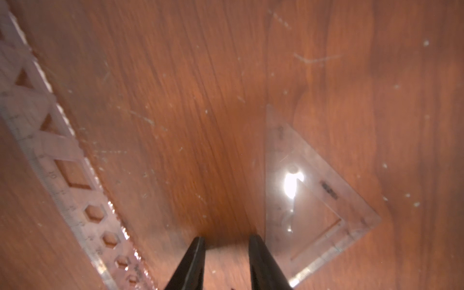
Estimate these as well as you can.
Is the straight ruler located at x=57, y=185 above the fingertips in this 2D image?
yes

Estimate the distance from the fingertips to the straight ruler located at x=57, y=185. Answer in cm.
10.5 cm

